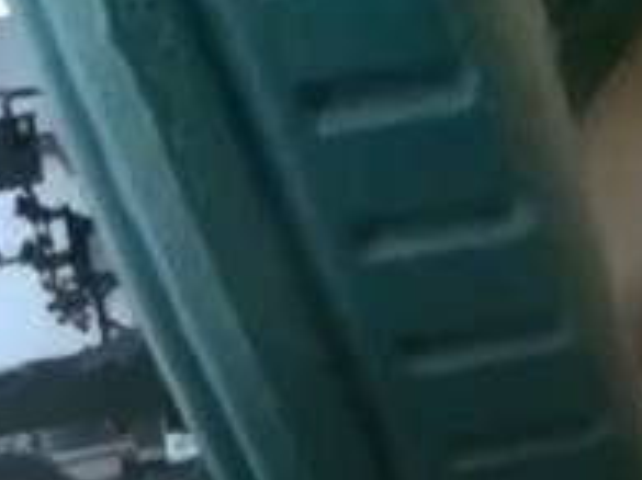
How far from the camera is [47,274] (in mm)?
5869

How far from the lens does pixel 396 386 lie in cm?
5.8

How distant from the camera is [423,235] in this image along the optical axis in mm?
55

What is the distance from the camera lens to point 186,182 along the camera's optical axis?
5.3 centimetres

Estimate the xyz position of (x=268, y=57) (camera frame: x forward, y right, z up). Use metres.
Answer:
(0.051, -0.002, 0.009)

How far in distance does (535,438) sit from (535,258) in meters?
0.01

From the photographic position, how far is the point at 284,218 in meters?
0.05

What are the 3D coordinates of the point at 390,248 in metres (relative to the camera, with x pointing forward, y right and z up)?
(0.055, 0.004, 0.000)

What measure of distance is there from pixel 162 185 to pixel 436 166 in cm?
1.4

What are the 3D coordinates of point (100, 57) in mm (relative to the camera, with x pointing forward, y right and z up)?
(51, -10, 9)

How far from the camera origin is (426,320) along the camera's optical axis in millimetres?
57

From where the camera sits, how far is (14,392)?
26.71 inches

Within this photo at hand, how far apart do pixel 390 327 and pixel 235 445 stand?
11 millimetres

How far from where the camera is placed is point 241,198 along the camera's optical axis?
5.4 centimetres

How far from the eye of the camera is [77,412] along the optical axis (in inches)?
26.99
